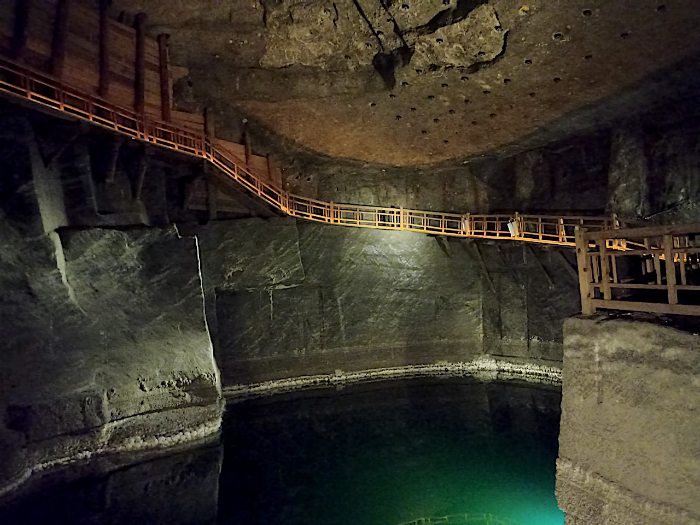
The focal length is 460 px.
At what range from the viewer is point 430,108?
11.8 m

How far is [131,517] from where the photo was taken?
268 inches

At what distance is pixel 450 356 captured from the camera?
14.8 meters

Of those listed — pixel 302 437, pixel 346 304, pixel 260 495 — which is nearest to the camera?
pixel 260 495

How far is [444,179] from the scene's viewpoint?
15.1 metres

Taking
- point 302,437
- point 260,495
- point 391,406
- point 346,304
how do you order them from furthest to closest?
point 346,304, point 391,406, point 302,437, point 260,495

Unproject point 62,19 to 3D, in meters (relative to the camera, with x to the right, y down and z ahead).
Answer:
(-5.43, -4.60, 8.66)

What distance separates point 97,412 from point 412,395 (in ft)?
24.4

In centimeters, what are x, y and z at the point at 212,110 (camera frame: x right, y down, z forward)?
(-358, -397, 1193)

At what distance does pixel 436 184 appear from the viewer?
49.6 ft

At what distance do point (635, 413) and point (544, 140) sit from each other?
1085cm

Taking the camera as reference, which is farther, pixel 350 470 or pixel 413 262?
pixel 413 262

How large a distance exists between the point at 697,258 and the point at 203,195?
32.1ft

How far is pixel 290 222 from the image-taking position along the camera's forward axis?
12.7 m

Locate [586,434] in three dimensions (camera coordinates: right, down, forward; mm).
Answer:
(2174, 1578, 4211)

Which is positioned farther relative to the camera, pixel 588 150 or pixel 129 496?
pixel 588 150

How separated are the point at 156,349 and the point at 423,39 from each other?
28.3 ft

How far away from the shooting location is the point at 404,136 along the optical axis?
13156 millimetres

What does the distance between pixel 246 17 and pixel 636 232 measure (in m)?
9.39

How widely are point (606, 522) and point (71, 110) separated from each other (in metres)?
9.62

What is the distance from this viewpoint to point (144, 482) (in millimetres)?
7844

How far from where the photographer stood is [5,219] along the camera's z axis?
7785 millimetres

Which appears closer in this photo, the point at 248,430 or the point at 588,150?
the point at 248,430
